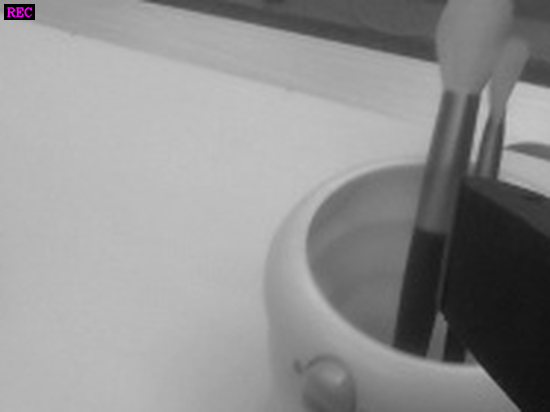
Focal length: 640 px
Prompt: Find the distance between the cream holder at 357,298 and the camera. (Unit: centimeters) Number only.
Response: 26.5

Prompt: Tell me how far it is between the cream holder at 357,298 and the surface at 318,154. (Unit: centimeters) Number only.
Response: 13.8

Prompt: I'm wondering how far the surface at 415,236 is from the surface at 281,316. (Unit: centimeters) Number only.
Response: 5.4

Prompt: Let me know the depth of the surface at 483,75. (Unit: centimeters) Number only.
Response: 20.8

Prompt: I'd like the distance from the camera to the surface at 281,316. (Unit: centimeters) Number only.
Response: 20.1

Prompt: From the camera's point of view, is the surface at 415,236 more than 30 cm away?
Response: no

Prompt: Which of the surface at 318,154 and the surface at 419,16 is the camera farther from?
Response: surface at 419,16

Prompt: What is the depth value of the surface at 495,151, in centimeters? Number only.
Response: 21.7

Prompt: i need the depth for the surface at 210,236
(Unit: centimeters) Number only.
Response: 34.1

